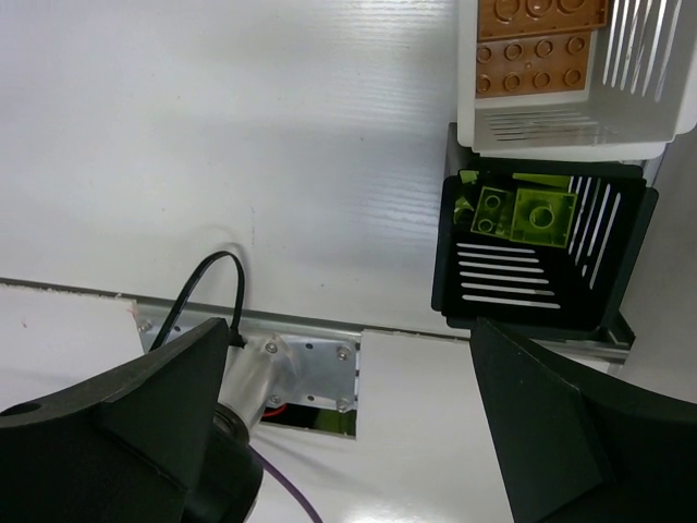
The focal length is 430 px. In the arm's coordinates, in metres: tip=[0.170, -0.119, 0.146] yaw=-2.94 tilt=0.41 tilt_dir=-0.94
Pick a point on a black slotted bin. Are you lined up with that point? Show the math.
Black slotted bin: at (555, 293)
Going straight down, the gripper lands at: (393, 186)
Gap right in the image ~ 0.098 m
Gap up in the image ~ -0.034 m
Image right, in the arm's axes = (cos(yaw), sin(yaw)) = (cos(-2.94), sin(-2.94)) = (-0.980, -0.200)
Image up, in the arm's axes = (-sin(yaw), cos(yaw)) = (0.200, -0.980)
Move = gap right * image right + gap up * image up = 0.098 * (-0.980, -0.200) + (-0.034) * (0.200, -0.980) = (-0.103, 0.014) m
New position = tip + move = (0.170, -0.119) + (-0.103, 0.014) = (0.067, -0.105) m
Length of the move = sqrt((-0.103)**2 + 0.014**2) = 0.104 m
Lined up (within 0.02 m)? 0.104 >= 0.02, so no
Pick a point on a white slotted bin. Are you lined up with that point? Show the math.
White slotted bin: at (637, 102)
Going straight down, the gripper lands at: (393, 186)
Gap right in the image ~ 0.113 m
Gap up in the image ~ 0.065 m
Image right, in the arm's axes = (cos(yaw), sin(yaw)) = (cos(-2.94), sin(-2.94)) = (-0.980, -0.200)
Image up, in the arm's axes = (-sin(yaw), cos(yaw)) = (0.200, -0.980)
Move = gap right * image right + gap up * image up = 0.113 * (-0.980, -0.200) + 0.065 * (0.200, -0.980) = (-0.098, -0.086) m
New position = tip + move = (0.170, -0.119) + (-0.098, -0.086) = (0.072, -0.205) m
Length of the move = sqrt((-0.098)**2 + (-0.086)**2) = 0.130 m
Lined up (within 0.02 m)? 0.130 >= 0.02, so no
